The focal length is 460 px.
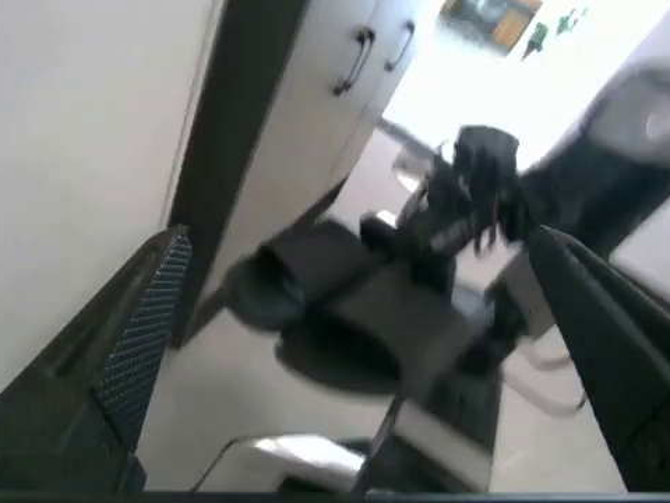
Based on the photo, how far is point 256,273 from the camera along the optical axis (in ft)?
1.23

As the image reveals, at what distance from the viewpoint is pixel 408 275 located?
386mm

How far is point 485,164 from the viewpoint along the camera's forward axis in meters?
0.37

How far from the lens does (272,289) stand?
0.36 m

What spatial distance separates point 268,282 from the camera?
370mm
